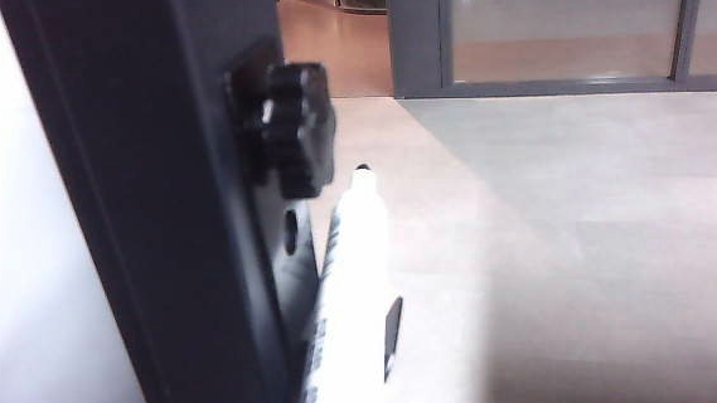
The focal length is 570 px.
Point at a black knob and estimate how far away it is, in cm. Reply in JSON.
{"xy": [299, 121], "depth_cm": 9.0}
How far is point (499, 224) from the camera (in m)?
1.778
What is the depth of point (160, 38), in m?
0.077
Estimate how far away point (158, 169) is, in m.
0.087
